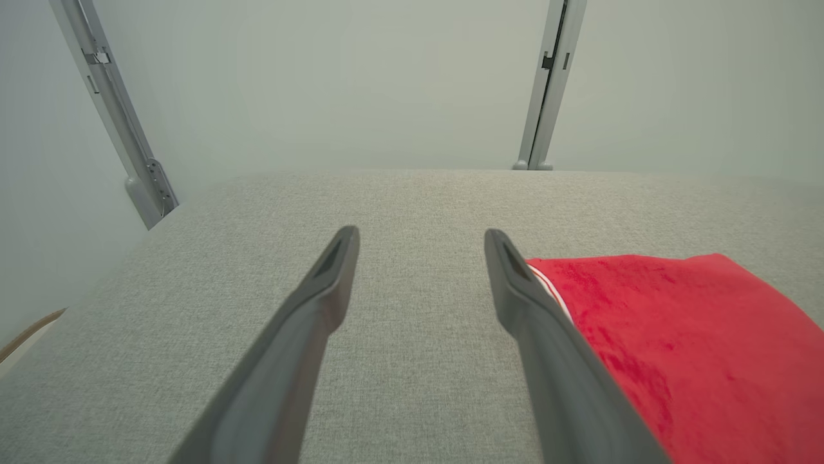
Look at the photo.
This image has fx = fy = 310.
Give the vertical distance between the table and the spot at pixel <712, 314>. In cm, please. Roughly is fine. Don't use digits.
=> three centimetres
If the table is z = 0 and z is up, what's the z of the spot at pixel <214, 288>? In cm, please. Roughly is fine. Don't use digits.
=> zero centimetres
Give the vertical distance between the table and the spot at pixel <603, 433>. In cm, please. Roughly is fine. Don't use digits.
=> fourteen centimetres
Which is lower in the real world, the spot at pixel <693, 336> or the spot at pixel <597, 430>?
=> the spot at pixel <693, 336>
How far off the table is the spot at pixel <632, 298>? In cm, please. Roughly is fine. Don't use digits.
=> three centimetres
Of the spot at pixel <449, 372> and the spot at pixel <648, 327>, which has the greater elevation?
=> the spot at pixel <648, 327>
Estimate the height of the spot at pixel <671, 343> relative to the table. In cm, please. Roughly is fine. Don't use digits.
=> two centimetres
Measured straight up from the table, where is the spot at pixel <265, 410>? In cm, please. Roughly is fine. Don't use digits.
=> fourteen centimetres
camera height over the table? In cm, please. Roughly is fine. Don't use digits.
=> twenty centimetres
